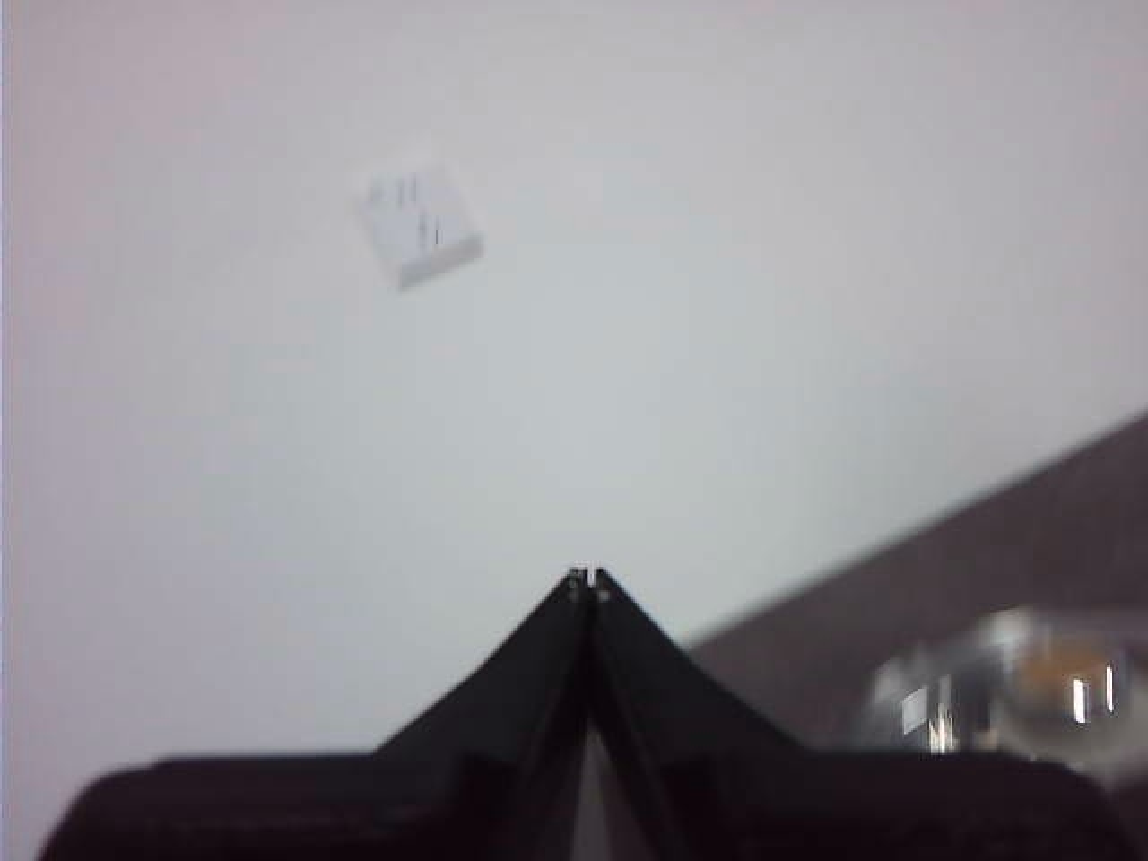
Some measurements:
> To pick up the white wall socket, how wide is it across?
~0.090 m.
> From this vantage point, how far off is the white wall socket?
~0.775 m.
